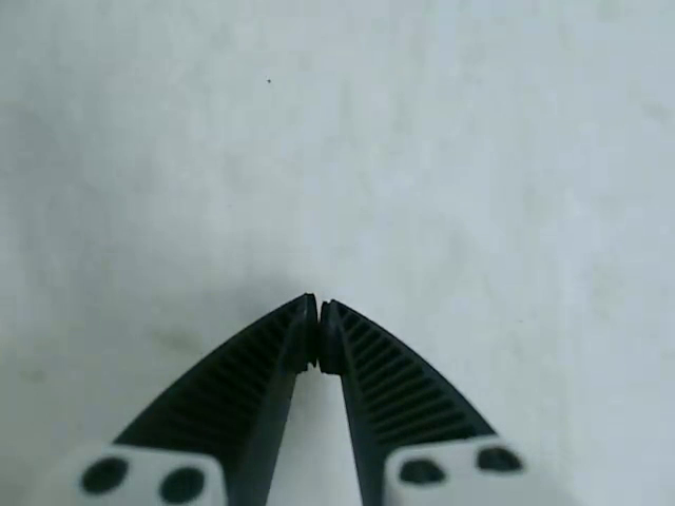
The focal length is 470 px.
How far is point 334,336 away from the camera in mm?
117

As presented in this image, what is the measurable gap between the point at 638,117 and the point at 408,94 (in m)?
0.068

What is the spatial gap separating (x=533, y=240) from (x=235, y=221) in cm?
8.5

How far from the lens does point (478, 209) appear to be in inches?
5.39

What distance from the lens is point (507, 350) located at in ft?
0.436

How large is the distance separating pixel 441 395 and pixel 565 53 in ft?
0.359

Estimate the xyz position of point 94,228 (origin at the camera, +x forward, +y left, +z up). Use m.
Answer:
(0.136, 0.072, 0.007)

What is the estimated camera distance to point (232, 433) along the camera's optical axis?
8.6 cm

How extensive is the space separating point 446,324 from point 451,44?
8.2 cm

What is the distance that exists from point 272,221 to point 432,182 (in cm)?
4.8

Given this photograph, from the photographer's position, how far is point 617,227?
0.452 ft

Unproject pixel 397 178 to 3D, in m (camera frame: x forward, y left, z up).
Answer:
(0.138, -0.014, 0.022)

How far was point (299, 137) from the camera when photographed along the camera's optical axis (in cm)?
14.0

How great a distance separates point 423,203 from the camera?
13.7 centimetres

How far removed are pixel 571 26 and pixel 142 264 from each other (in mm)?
144

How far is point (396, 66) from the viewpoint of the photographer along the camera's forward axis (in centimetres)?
14.1

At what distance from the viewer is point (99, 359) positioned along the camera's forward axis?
13.4 centimetres

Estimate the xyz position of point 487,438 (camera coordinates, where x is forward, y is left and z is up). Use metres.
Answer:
(0.083, -0.024, -0.032)
